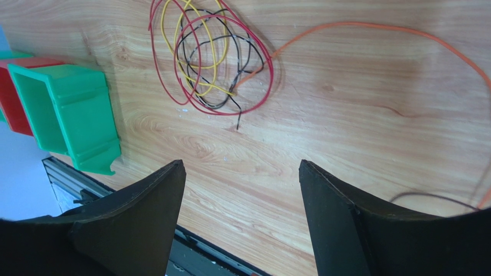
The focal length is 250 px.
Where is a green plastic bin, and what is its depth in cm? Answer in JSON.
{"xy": [62, 90], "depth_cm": 32.2}
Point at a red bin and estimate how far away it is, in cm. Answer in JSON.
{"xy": [14, 117], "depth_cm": 46.8}
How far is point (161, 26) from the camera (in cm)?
27.9
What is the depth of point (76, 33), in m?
0.379
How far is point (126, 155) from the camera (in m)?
0.428
